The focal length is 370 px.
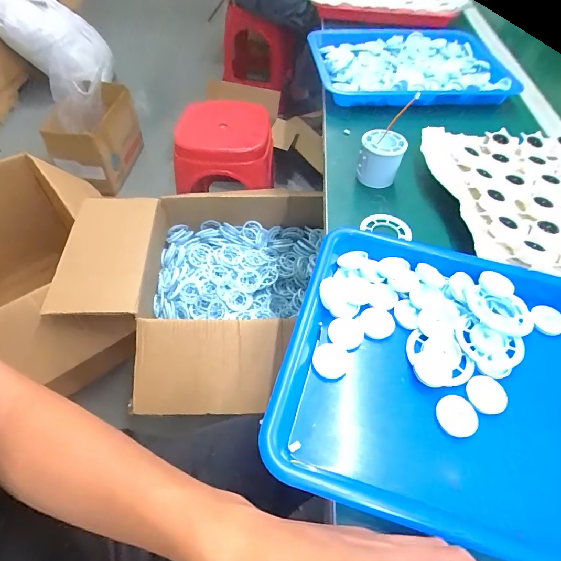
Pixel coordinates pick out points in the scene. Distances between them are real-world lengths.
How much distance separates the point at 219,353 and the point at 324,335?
42.1 centimetres

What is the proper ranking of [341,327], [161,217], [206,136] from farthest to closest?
[206,136] → [161,217] → [341,327]

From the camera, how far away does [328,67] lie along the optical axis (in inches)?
26.46

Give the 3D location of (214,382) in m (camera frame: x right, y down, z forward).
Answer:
(-0.129, 0.198, 0.721)

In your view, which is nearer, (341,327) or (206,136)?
(341,327)

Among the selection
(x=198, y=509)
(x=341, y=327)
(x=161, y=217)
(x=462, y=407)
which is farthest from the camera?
(x=161, y=217)

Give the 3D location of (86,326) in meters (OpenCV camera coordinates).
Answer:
(-0.410, 0.097, 0.786)

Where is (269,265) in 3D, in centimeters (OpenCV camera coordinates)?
(-2.9, -3.9, 96.9)

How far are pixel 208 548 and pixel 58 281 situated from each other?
69.8cm

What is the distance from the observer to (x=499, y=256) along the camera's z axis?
0.382 meters

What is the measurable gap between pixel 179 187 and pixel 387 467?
3.205ft

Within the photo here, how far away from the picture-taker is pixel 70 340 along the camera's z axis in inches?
31.27

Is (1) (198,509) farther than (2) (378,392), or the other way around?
(2) (378,392)

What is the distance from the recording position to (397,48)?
724 millimetres

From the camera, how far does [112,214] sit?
88.4 cm

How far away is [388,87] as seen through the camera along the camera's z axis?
0.618 meters

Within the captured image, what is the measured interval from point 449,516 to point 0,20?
2.388 m

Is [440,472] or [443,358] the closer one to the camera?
[440,472]

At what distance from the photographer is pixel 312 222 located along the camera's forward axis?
3.266ft

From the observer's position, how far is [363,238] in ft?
1.284

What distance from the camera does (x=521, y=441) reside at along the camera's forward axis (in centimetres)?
28.7

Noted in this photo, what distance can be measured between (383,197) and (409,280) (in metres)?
0.169

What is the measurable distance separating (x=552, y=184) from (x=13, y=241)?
142.5 cm
